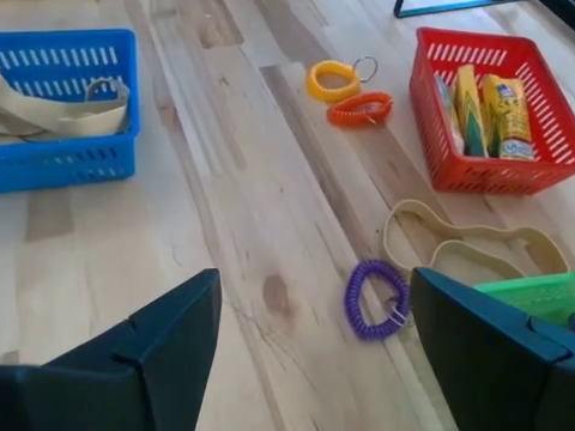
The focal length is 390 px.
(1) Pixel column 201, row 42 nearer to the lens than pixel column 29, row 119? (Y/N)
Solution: N.
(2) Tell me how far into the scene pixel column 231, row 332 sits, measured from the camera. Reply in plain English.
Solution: 24.5 centimetres.
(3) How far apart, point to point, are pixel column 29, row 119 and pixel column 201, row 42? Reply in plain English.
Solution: approx 18.2 centimetres
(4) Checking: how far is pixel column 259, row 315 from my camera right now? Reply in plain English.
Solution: Pixel column 259, row 315 sits about 25.2 centimetres away.
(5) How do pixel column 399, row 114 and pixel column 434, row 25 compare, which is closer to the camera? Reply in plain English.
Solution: Pixel column 399, row 114.
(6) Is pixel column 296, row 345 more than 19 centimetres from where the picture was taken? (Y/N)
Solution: Y.
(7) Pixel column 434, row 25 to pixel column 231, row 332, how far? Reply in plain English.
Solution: It's about 41.7 centimetres.
